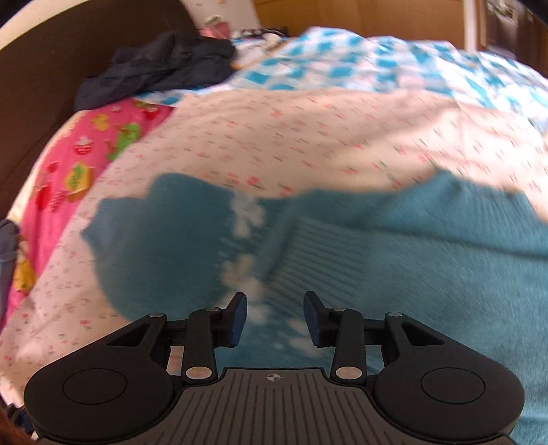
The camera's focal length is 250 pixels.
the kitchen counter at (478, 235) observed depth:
not found
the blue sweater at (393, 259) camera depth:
18.6cm
